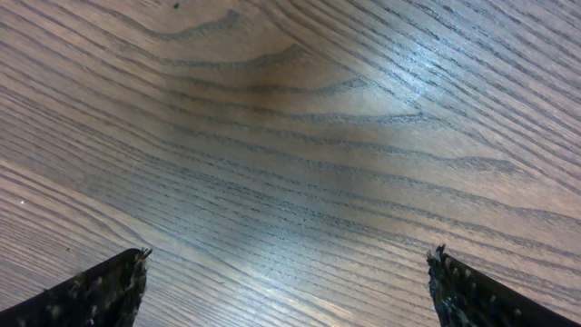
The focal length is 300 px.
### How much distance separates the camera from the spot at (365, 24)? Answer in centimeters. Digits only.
12.5

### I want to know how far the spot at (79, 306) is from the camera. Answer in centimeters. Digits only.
6.7

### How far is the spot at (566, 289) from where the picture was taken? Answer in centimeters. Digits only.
16.1

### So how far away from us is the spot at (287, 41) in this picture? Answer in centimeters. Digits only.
12.9

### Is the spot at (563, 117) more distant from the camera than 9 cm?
Yes.

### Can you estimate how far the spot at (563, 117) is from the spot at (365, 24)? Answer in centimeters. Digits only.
9.9

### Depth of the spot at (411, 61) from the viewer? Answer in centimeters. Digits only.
12.8

